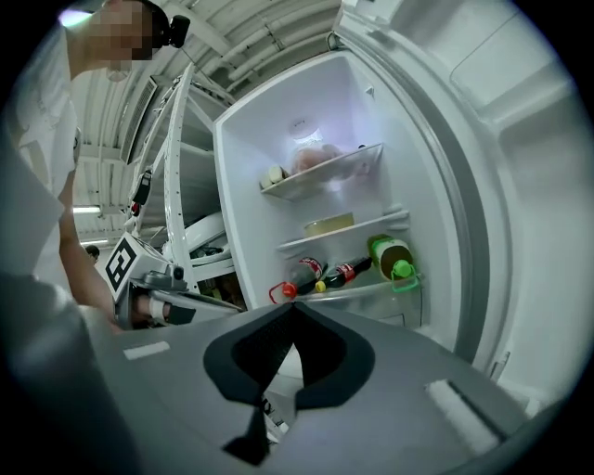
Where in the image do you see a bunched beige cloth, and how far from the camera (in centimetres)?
I don't see the bunched beige cloth anywhere in the frame.
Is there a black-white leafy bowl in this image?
No.
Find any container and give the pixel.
(x=329, y=224)
